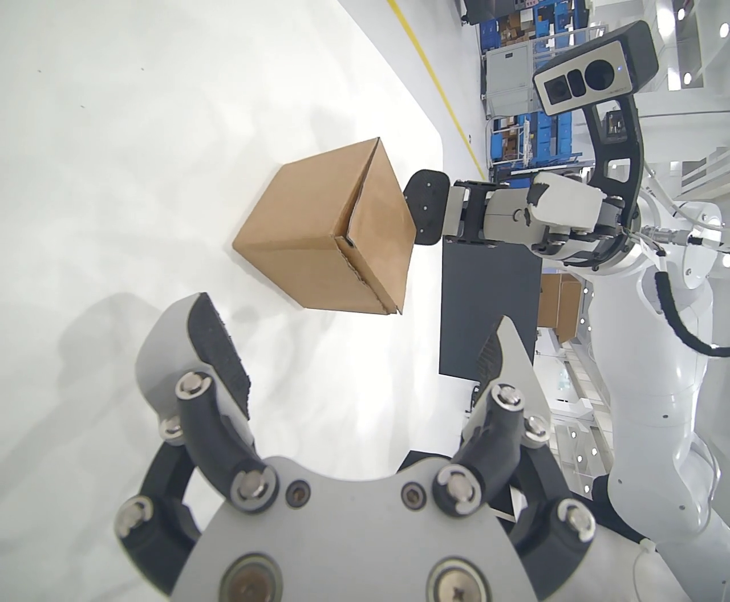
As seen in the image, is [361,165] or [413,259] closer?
[361,165]

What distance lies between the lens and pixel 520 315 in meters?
1.015

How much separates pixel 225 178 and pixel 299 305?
0.346 ft

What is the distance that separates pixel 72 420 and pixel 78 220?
0.084m

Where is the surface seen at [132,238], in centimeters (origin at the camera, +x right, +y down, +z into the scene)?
(-10.6, -3.1, 12.4)

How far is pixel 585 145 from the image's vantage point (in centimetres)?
545.0

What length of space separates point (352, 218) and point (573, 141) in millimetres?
7924

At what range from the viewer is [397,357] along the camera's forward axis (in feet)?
1.368

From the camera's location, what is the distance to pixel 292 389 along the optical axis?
22.4 centimetres

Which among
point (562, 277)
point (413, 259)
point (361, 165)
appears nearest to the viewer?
point (361, 165)

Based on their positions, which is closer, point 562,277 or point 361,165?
point 361,165

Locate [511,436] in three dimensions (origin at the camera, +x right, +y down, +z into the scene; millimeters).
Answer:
(41, 35, 70)

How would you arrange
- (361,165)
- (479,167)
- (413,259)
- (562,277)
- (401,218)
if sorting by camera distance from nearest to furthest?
1. (361,165)
2. (401,218)
3. (413,259)
4. (562,277)
5. (479,167)

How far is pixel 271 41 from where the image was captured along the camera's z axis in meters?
0.185

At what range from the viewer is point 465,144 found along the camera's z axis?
383.8cm

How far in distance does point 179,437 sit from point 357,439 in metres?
0.284

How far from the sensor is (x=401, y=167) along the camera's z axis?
0.389m

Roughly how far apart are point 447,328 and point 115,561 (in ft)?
3.674

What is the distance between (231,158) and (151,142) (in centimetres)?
4.6

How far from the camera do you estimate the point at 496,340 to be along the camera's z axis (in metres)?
0.107

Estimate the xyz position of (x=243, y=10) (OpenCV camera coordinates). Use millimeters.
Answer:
(-74, -194, 163)

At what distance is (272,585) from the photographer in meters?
0.045

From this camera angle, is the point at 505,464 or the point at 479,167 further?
the point at 479,167
